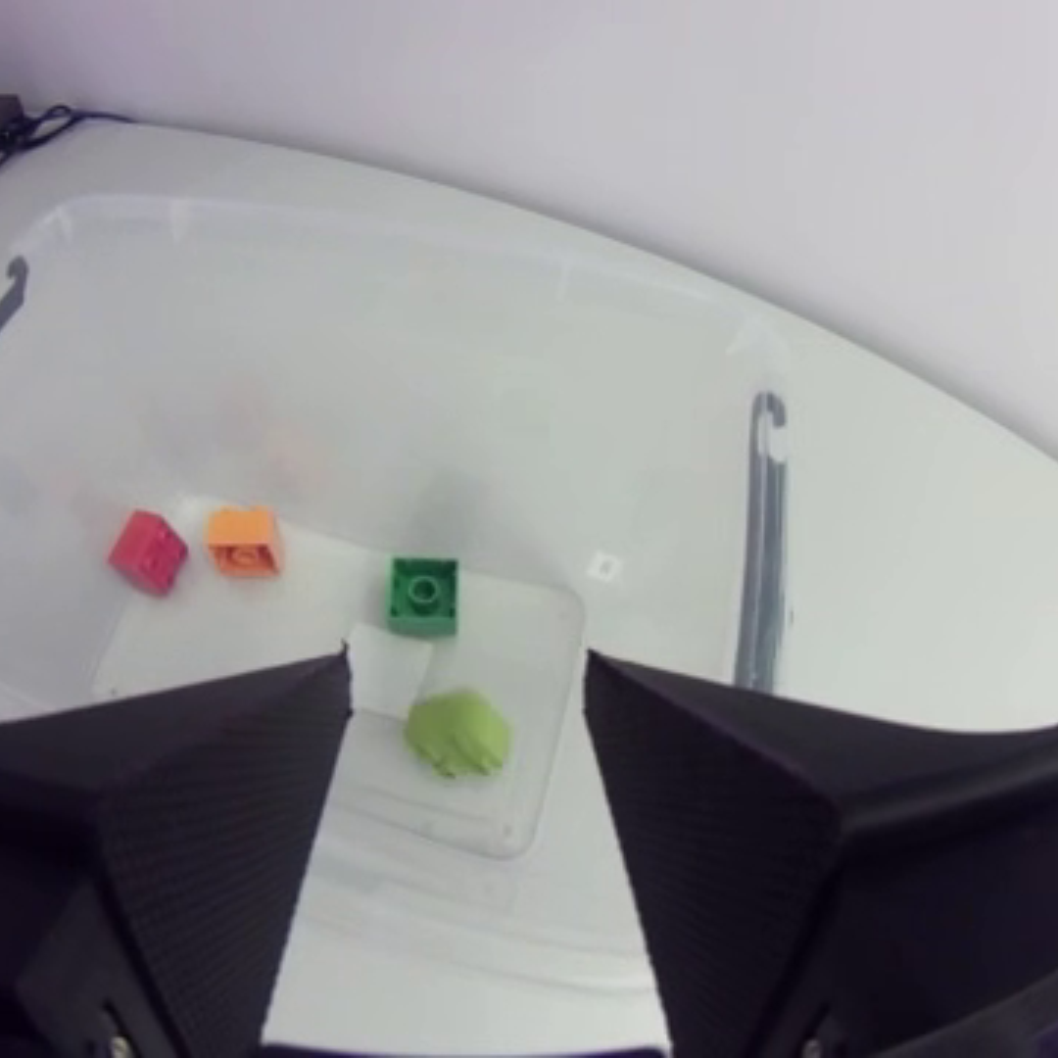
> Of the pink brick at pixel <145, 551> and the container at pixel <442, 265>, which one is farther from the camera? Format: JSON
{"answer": "pink brick"}
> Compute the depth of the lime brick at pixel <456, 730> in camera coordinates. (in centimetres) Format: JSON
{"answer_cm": 26.0}
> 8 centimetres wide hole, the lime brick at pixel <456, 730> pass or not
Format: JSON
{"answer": true}
